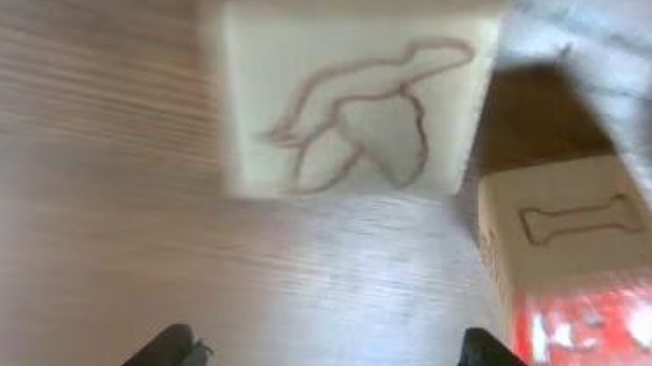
nearest to cam (the surface at <156, 79>|the surface at <425, 165>): The surface at <425, 165>.
far object the surface at <558, 237> vs the surface at <249, 249>: The surface at <249, 249>.
the surface at <626, 72> vs the surface at <267, 319> nearer camera: The surface at <626, 72>.
camera range to the surface at <402, 333>: 16.6 cm.
the surface at <626, 72>–the surface at <425, 165> distance: 5.3 cm.
